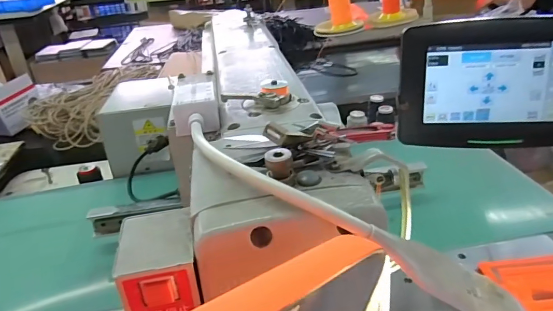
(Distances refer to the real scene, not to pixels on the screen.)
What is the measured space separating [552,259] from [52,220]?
30.30 inches

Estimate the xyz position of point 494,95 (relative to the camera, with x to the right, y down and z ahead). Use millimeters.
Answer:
(234, -65, 429)

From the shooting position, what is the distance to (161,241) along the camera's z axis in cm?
23.5

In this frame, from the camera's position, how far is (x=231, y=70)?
1.508ft

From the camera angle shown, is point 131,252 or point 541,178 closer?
point 131,252

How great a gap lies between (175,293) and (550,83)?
16.70 inches

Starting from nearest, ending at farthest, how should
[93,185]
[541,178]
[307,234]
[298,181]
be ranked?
[307,234], [298,181], [93,185], [541,178]

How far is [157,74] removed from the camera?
132.2 centimetres

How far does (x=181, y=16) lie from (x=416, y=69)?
5.792 ft

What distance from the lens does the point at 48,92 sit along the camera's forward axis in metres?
1.258

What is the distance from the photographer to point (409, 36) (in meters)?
0.424

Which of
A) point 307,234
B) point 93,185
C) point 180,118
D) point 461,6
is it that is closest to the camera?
point 307,234

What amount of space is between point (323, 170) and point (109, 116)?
0.562m

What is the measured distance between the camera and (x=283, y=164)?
0.237 m

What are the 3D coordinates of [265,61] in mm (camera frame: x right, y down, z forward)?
(-14, -113, 476)

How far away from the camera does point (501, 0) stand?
1.550 m

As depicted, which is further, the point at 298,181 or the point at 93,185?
the point at 93,185

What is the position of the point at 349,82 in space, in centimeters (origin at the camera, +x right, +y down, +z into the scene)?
(24.6, -25.1, 135.3)

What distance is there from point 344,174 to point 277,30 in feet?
4.662

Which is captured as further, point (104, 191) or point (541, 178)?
point (541, 178)

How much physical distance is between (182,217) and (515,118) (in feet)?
1.246

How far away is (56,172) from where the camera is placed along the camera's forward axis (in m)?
1.007

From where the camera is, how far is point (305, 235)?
0.725 feet
